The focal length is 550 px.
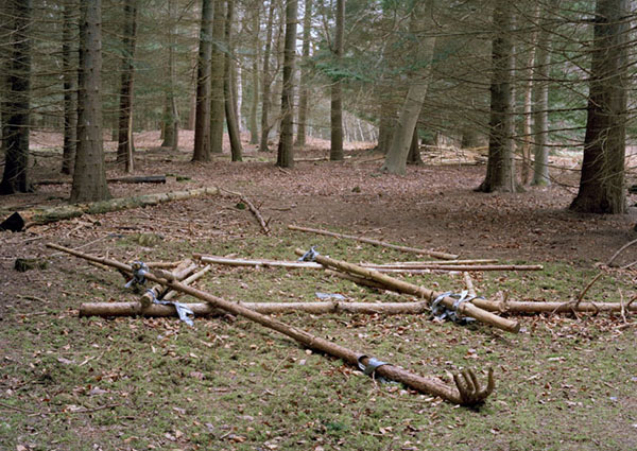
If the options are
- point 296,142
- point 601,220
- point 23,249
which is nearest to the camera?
point 23,249

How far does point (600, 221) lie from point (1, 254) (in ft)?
33.9

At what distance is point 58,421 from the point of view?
3.90 metres

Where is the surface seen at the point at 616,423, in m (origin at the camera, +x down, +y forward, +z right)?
(1.52, 4.25, 2.29)

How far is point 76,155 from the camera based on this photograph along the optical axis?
11180 millimetres

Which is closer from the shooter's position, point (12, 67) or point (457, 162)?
point (12, 67)

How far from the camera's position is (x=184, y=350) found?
5328 millimetres

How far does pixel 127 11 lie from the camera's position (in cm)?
1762

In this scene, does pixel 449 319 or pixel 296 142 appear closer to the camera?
pixel 449 319

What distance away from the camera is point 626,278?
807cm

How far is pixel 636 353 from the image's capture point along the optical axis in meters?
5.59

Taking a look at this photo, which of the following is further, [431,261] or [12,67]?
[12,67]

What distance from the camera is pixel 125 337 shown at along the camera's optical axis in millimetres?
5477

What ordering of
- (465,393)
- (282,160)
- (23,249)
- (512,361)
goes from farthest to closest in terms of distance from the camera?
(282,160) > (23,249) > (512,361) > (465,393)

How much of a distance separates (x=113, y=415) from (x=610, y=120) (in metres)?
10.1

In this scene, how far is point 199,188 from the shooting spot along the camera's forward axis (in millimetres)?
14102

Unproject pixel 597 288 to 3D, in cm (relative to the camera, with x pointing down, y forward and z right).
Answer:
(87, 768, 387)

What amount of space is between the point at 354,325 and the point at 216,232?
4.57 m

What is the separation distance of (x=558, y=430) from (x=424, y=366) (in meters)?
1.45

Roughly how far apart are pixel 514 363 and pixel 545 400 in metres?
0.78

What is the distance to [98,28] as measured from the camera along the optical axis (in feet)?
35.1

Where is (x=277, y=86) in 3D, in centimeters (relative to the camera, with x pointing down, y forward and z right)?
(-719, 2856, -211)

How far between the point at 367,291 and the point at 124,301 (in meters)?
3.11
